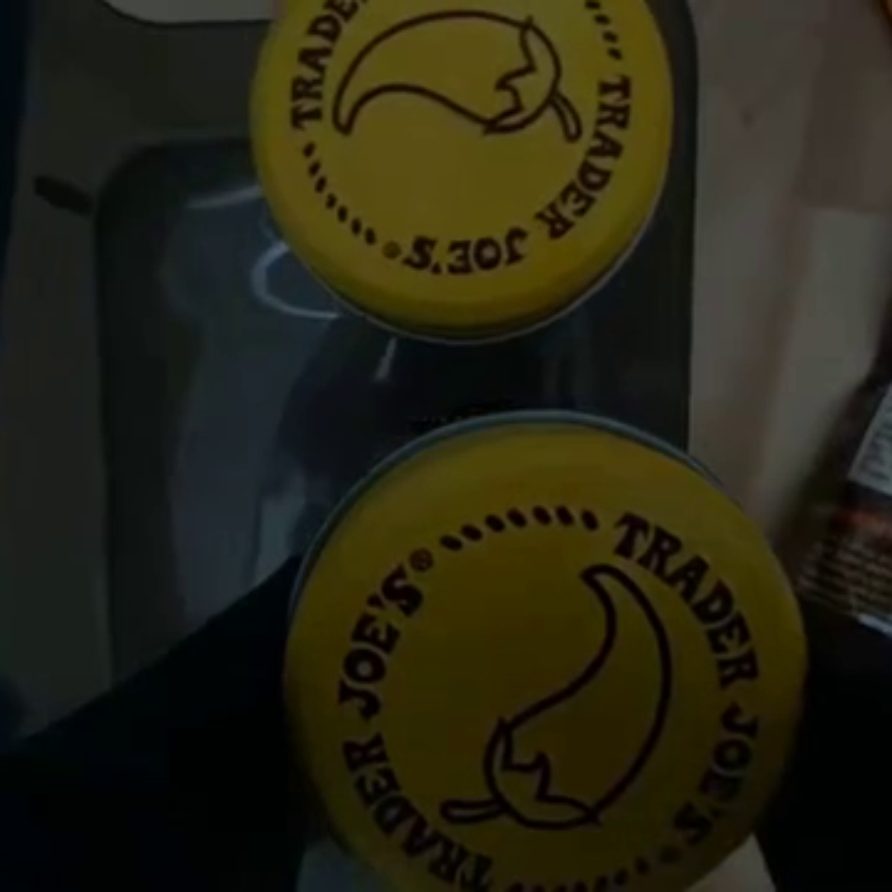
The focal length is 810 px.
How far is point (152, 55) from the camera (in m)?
0.197
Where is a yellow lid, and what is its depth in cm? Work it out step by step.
Position in the image: (464, 115)
Edges: (258, 168), (665, 168)
Size in pixels = 665 - 258 = 407 px
Physical size ≈ 4.0 cm
Distance = focal length * physical size / size in pixels = 810 * 4.0 / 407 = 8.0 cm
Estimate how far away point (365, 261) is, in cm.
7.8
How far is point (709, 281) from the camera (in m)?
0.197
